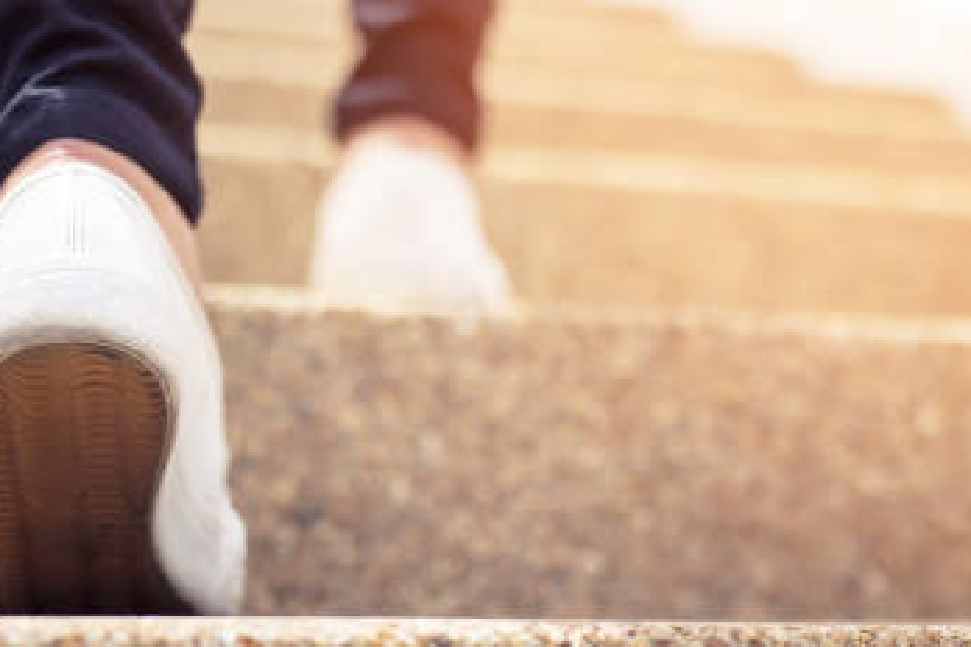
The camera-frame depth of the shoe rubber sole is 61 centimeters.
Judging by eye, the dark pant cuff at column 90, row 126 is 67 centimeters from the camera.
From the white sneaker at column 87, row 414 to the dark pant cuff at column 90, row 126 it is 14 centimeters.
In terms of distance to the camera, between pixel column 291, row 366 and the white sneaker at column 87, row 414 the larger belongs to pixel column 291, row 366.
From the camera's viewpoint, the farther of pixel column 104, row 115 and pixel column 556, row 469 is pixel column 556, row 469.
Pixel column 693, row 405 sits 92 centimeters from the camera.
